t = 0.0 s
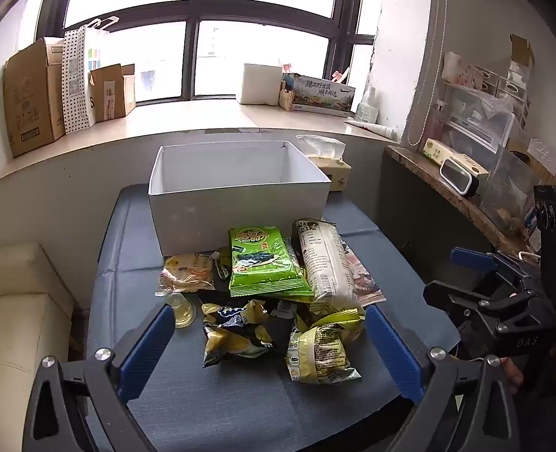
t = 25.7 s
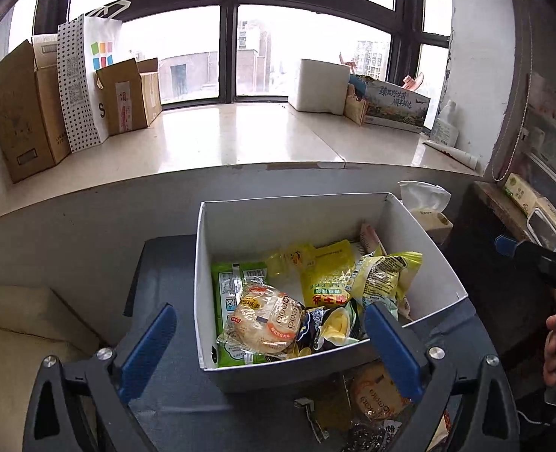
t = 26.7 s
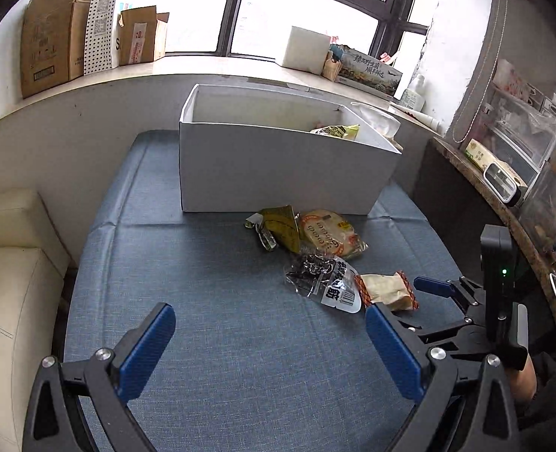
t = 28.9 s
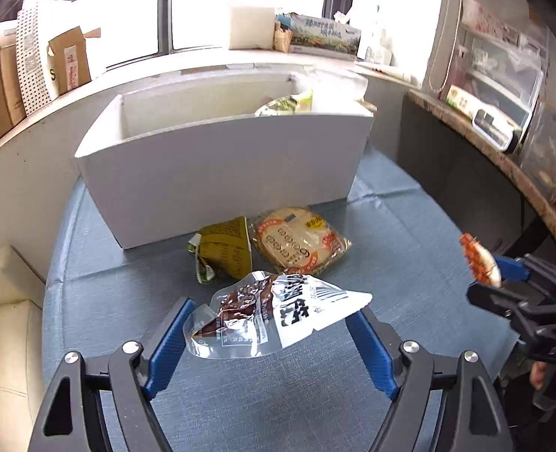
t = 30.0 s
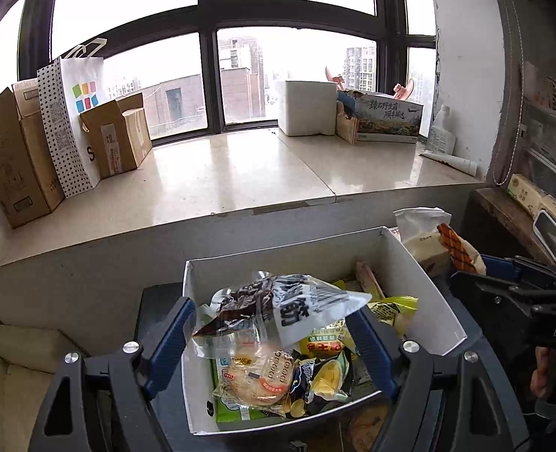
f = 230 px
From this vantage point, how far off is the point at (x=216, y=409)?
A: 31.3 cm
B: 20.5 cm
B: 20.5 cm
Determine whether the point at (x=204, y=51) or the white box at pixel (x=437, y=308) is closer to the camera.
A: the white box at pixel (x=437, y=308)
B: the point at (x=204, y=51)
A: the white box at pixel (x=437, y=308)
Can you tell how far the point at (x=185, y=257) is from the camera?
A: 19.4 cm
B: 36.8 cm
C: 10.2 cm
B: 36.8 cm
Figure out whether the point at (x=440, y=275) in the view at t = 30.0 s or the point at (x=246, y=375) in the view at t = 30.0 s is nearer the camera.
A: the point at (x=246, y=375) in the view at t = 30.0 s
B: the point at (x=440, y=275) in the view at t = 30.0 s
A: the point at (x=246, y=375) in the view at t = 30.0 s
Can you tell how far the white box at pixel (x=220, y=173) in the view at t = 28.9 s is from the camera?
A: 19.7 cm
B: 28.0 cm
A: 19.7 cm
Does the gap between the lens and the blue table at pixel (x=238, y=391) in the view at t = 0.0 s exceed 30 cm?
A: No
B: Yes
A: No
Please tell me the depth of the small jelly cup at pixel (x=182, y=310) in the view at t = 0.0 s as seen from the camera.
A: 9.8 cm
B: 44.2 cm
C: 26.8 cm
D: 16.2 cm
C: 26.8 cm
